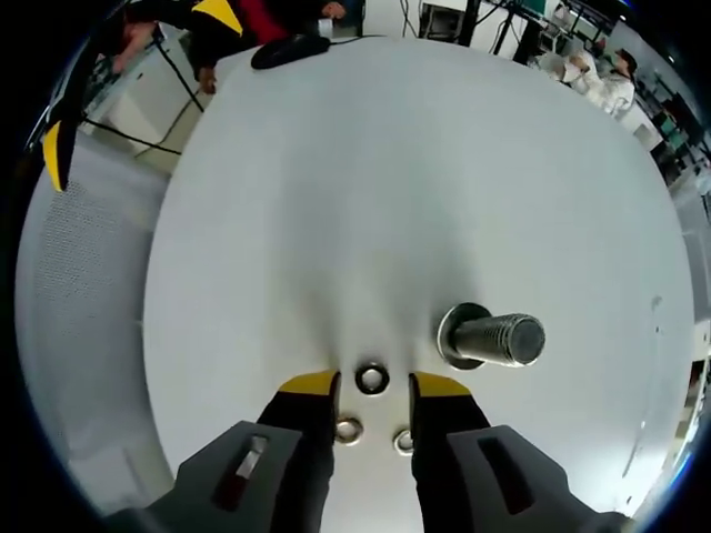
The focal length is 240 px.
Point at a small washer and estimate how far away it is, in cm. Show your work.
Location: (372, 379)
Edges: (354, 379), (388, 379)
Span in the image = 388 - 354 = 34 px
Real span ≈ 1.8 cm
Distance from the camera = focal length × real span / span in the image = 240 × 1.8 / 34 = 12.7 cm
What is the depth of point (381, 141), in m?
0.16
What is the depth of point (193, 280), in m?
0.14
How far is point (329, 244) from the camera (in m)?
0.14
